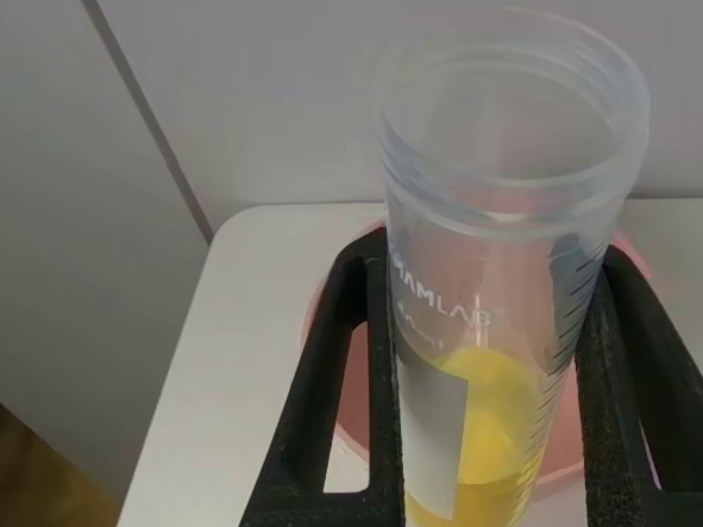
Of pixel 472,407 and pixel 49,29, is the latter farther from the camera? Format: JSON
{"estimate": true}

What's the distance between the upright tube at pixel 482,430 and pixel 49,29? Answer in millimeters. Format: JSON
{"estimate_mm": 357}

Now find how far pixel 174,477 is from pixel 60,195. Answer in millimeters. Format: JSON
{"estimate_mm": 226}

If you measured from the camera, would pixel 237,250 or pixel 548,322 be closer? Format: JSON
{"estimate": "pixel 548,322"}

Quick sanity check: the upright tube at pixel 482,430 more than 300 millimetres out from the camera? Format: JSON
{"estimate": false}

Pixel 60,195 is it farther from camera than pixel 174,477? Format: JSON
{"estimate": true}

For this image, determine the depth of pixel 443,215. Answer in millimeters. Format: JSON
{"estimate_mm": 94}

